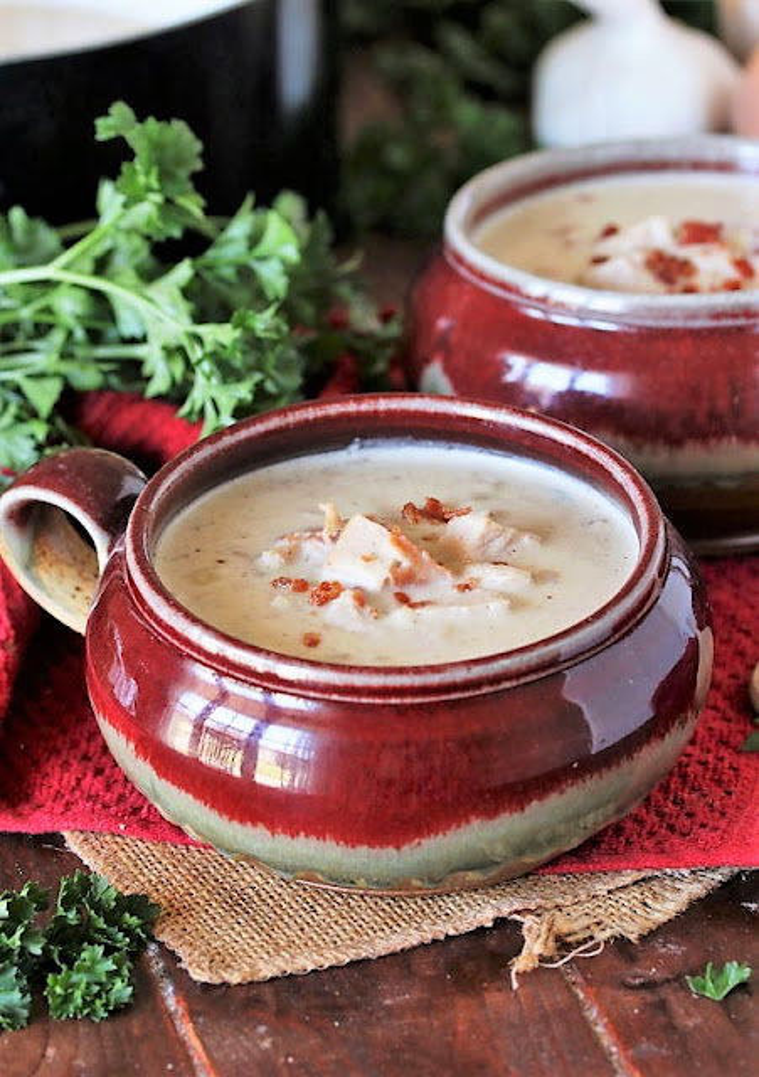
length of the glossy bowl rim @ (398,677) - 110 mm
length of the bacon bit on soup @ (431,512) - 16 mm
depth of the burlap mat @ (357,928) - 565 mm
